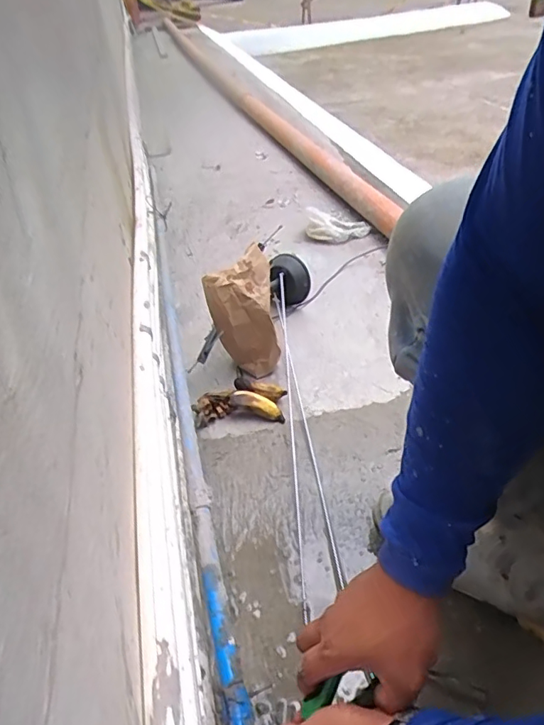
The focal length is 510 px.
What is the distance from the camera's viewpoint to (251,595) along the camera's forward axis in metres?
0.665

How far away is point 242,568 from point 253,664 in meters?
0.121

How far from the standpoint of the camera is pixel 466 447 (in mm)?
361

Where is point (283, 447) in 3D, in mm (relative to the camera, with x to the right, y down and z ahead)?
(20, 143, 853)

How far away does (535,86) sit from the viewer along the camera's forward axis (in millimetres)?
261

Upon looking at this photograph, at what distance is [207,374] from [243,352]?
4.03 inches

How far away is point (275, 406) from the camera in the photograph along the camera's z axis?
898 millimetres

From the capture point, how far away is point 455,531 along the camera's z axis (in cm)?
37.5

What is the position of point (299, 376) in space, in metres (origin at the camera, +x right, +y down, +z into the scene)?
(0.054, 0.027, 1.002)

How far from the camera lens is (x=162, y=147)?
1924 millimetres

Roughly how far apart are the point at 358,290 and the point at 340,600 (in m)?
0.905

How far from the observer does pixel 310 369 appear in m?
1.024

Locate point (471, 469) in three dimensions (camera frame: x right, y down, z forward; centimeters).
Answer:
(14.2, 7.6, 36.4)

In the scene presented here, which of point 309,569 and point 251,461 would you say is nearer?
point 309,569

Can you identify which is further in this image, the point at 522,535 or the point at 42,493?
the point at 522,535

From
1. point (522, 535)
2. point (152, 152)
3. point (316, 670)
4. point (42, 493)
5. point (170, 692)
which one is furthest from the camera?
point (152, 152)

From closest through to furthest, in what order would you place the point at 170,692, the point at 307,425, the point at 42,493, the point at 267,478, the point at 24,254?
1. the point at 42,493
2. the point at 24,254
3. the point at 170,692
4. the point at 267,478
5. the point at 307,425

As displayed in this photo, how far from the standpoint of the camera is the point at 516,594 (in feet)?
1.803

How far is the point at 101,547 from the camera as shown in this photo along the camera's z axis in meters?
0.326

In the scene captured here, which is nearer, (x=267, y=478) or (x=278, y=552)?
(x=278, y=552)

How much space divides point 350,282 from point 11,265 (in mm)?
1090

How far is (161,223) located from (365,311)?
52.7 cm

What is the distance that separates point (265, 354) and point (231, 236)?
654 millimetres
